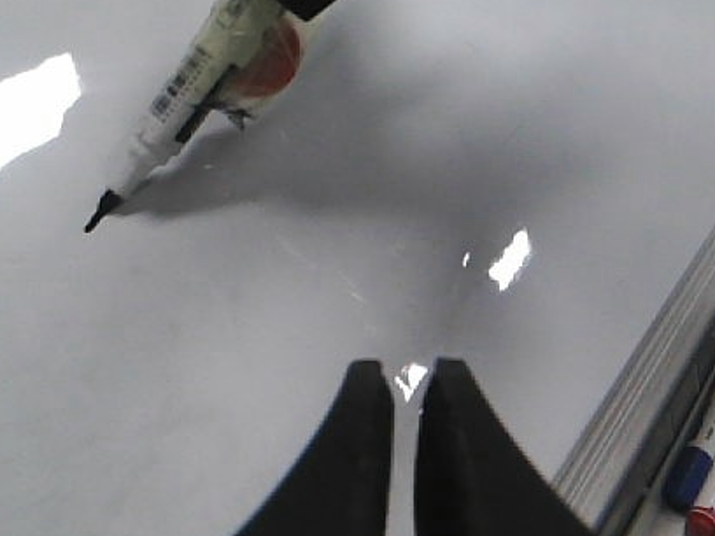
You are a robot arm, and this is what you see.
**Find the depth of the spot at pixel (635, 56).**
Around 39.5 centimeters

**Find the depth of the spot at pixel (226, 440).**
Around 24.2 centimeters

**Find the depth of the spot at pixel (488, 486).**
Around 8.4 centimeters

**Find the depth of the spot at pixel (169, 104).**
Around 25.0 centimeters

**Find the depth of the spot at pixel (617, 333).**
Around 31.4 centimeters

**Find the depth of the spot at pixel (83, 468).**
Around 22.5 centimeters

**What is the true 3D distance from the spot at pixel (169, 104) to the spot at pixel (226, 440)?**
Around 9.6 centimeters

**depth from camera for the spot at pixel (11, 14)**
Around 26.6 centimeters

